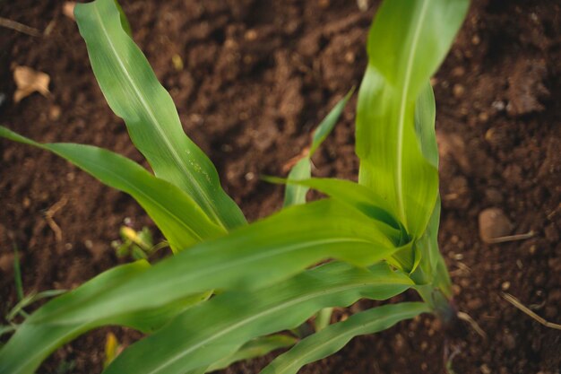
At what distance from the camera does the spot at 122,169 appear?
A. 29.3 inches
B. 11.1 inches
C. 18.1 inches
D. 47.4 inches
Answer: C.
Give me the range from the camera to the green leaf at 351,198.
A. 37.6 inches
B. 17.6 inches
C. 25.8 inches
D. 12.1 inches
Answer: B.
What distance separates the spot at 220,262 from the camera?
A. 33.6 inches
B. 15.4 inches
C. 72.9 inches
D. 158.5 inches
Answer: B.
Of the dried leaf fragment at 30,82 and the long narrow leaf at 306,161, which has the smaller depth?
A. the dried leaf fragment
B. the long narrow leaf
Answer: B.
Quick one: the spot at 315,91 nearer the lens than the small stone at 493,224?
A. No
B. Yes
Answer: A.
